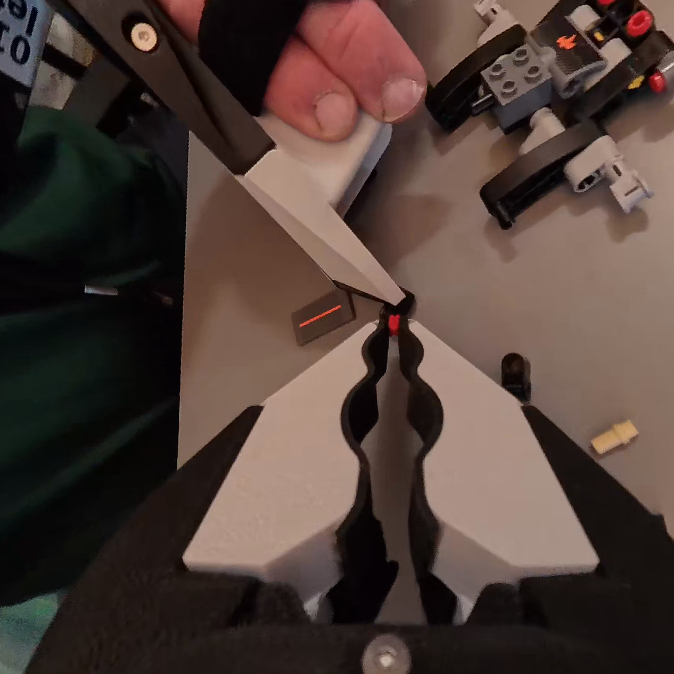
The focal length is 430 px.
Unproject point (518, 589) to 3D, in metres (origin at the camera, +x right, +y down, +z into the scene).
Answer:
(0.026, 0.036, 0.055)

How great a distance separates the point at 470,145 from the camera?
163 millimetres

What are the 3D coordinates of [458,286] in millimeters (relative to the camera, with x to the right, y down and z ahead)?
(46, -18, 156)

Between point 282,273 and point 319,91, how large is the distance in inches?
3.77

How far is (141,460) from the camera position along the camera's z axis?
11.76 inches

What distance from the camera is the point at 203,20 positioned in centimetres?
12.2

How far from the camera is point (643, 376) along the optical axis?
113 millimetres

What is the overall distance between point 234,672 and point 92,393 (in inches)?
9.74

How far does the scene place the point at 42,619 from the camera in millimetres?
1663

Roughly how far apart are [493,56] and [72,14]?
0.125 meters

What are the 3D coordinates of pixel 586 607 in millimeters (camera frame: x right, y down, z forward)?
(34, 37, 52)

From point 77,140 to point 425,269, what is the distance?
0.247 meters

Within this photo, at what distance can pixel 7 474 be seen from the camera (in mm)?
242

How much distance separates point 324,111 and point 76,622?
5.18 inches

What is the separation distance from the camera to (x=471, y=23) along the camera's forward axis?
173 millimetres

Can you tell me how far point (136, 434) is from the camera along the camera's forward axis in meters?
0.284

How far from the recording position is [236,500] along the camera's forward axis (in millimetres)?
74
